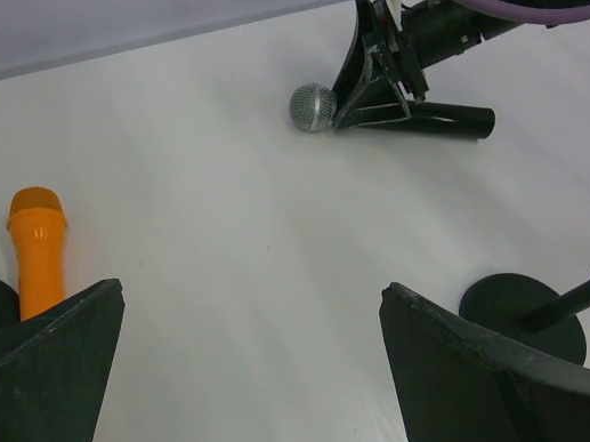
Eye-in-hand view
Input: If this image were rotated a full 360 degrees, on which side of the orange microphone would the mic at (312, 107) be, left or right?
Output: Right
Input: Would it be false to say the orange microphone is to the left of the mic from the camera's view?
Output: No
